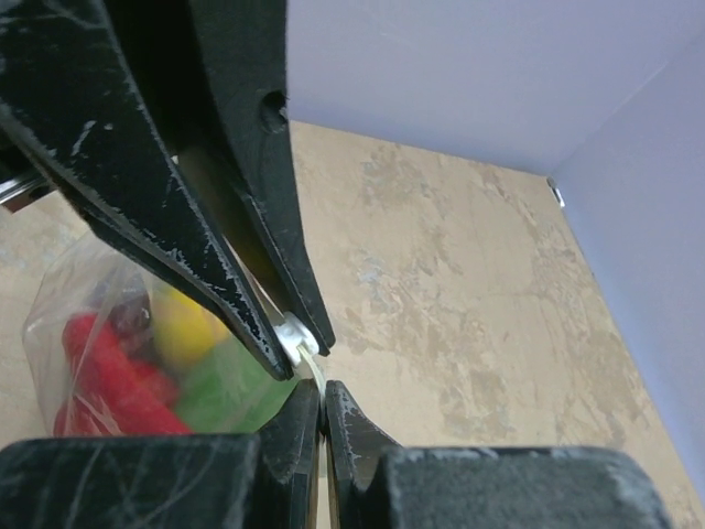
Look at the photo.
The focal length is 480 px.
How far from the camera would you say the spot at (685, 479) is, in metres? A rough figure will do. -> roughly 0.52m
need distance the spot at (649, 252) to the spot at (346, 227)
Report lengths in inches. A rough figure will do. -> roughly 16in
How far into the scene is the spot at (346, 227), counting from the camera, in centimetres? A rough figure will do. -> roughly 53cm
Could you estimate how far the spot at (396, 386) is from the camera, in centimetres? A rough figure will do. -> roughly 44cm
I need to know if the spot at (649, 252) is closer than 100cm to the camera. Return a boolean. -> true
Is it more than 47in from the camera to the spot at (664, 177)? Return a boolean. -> false
